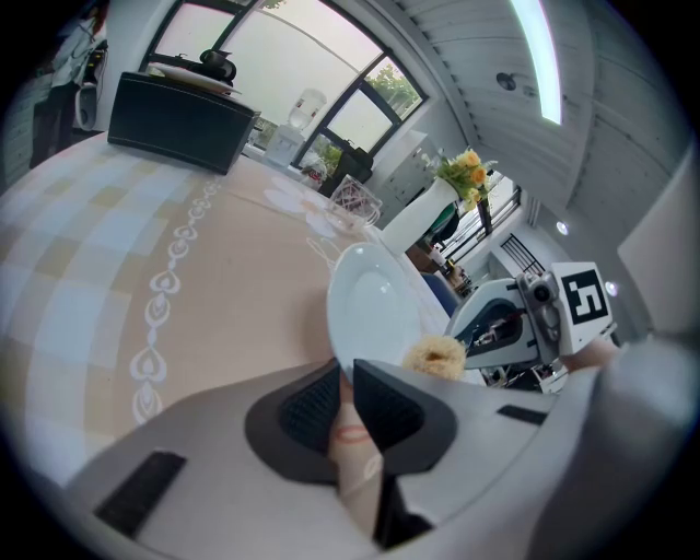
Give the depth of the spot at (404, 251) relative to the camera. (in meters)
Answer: around 0.467 meters
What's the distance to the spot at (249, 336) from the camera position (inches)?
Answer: around 3.5 inches
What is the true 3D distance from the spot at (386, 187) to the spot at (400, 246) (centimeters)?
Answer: around 197.8 centimeters
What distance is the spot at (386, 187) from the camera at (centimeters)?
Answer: around 200.0 centimeters
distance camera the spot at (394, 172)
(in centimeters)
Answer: around 183.0 centimeters
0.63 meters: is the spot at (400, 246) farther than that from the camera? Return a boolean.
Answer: false
